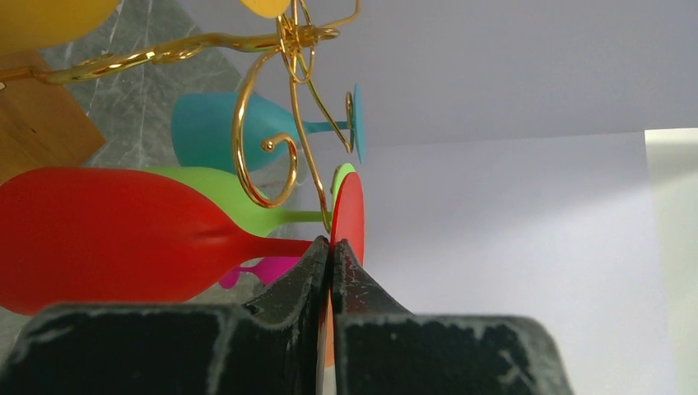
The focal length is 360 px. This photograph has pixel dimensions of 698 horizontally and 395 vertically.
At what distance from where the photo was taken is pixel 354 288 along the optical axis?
89 mm

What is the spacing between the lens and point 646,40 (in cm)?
58.7

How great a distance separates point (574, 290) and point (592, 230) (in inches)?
5.88

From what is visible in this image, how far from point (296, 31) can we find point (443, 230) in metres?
0.77

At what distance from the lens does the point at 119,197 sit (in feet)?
0.54

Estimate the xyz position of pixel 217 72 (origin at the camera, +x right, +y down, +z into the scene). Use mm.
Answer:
(-243, -238, 659)

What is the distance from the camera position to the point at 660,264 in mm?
776

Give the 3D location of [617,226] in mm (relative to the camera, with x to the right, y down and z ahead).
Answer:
(623, 62, 811)

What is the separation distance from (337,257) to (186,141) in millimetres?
276

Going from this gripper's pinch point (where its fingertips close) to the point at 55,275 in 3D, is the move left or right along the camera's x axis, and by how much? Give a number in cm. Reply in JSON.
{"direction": "left", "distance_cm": 11.9}

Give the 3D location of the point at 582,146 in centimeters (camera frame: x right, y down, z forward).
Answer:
(58.5, -13.2, 87.9)

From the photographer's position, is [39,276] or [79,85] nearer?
[39,276]

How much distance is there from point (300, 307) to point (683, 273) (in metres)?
1.02

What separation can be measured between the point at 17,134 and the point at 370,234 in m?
0.75

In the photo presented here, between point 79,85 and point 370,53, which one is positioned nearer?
point 79,85

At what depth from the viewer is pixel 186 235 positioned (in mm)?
162

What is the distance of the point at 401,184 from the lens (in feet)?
3.20

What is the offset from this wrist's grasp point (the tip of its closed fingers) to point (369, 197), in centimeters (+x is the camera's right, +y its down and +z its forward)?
(6.5, -2.3, 84.1)

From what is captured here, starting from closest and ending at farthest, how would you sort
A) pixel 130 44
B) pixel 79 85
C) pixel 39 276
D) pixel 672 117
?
pixel 39 276 < pixel 79 85 < pixel 130 44 < pixel 672 117

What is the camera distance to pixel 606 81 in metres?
0.69

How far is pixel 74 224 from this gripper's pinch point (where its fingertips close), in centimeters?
11.4

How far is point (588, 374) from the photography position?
74.7 centimetres

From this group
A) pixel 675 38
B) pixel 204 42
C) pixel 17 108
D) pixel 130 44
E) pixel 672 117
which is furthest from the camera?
pixel 672 117

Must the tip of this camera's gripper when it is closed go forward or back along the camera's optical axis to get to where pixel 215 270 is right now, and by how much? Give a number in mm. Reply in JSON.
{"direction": "forward", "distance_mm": 20}

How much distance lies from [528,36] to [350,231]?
60.0 centimetres

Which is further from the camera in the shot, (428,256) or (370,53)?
(428,256)

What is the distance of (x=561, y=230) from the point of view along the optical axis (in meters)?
0.84
